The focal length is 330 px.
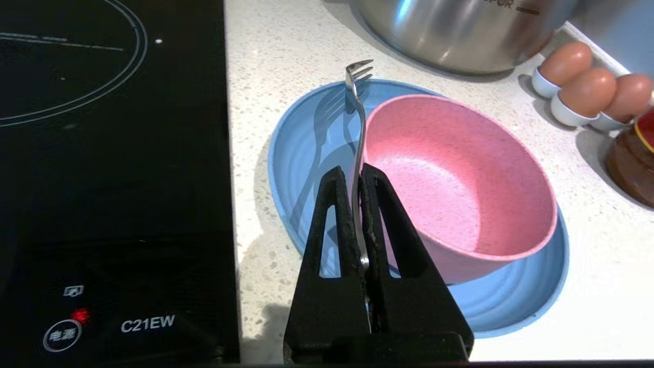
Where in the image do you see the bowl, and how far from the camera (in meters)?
(459, 179), 0.237 meters

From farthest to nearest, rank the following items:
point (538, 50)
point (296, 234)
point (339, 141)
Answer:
point (538, 50) → point (339, 141) → point (296, 234)

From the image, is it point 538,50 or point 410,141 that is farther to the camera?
point 538,50

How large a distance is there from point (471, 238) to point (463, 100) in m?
0.20

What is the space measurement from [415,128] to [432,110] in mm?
16

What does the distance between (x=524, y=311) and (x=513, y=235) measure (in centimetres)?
4.2

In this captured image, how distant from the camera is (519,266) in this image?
21.0cm

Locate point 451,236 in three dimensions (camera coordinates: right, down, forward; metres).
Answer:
(0.081, 0.031, 0.210)

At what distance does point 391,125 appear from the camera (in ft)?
0.72

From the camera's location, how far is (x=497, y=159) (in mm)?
218

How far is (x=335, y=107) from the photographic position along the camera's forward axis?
0.843ft

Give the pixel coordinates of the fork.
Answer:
[361, 130]

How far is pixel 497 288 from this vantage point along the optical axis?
199 mm

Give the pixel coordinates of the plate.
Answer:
(306, 153)

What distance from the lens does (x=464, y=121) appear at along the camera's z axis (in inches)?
8.63

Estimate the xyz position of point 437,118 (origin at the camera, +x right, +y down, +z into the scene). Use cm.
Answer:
(7.5, -4.7, 22.2)

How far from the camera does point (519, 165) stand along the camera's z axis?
207 millimetres

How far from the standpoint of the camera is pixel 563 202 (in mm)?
284

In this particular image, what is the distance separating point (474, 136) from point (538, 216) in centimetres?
6.7

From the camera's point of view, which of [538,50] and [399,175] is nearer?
[399,175]
